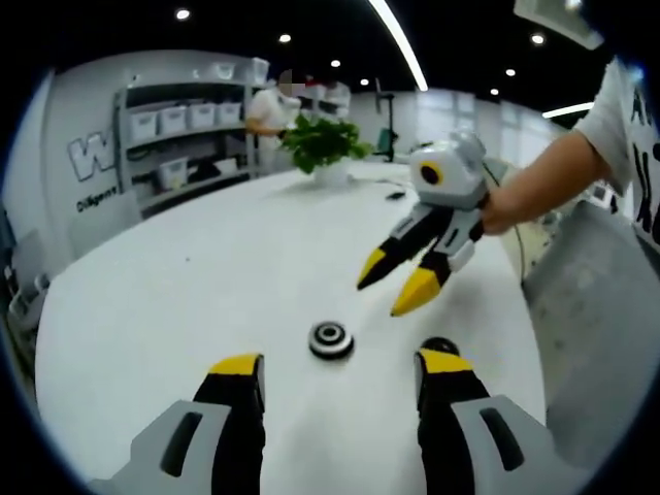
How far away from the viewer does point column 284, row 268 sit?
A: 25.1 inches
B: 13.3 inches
B

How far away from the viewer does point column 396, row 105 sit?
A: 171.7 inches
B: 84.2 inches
A

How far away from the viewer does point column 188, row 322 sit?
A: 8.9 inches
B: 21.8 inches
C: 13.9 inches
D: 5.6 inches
A

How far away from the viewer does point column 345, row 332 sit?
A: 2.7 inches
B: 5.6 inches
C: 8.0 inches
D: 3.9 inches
C

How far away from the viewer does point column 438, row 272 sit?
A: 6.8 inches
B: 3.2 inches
A

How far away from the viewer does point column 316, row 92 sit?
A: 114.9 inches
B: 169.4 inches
A

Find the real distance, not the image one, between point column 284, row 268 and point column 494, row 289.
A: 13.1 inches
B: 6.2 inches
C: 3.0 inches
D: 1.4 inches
A

